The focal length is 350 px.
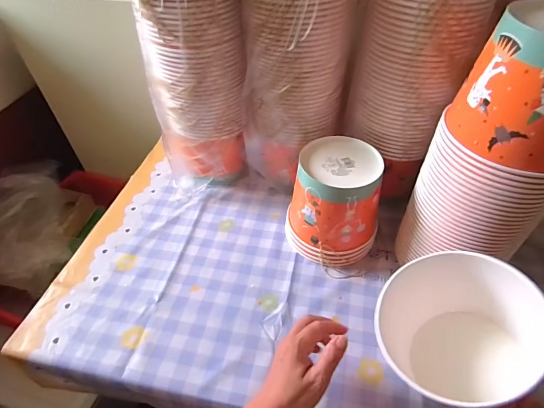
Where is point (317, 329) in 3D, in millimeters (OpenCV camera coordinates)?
(55, 151, 424)

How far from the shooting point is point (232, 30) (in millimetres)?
550

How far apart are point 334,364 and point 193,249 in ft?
1.149

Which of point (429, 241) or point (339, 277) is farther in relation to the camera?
point (339, 277)

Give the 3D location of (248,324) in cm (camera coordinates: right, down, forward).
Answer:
(-3.6, 18.8, 55.2)

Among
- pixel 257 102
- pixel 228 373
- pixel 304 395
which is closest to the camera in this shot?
pixel 304 395

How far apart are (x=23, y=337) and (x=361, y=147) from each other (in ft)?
1.983

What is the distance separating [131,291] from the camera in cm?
59.6

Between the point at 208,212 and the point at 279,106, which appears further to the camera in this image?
the point at 208,212

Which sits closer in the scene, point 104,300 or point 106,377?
point 106,377

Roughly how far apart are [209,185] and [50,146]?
625 mm

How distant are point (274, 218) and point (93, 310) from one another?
1.162 ft

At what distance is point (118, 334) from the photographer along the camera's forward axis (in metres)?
0.543

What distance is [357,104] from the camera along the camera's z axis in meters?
0.603

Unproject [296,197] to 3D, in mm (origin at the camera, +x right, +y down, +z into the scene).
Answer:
(43, -12, 599)

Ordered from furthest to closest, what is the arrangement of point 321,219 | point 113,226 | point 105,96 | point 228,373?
1. point 105,96
2. point 113,226
3. point 321,219
4. point 228,373

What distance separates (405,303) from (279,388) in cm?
22.0

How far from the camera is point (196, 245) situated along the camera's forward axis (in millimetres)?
660

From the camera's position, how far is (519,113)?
1.176 feet

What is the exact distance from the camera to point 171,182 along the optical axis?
0.792m

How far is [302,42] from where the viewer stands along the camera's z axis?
489 millimetres

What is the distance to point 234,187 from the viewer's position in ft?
2.519

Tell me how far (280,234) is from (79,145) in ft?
2.704
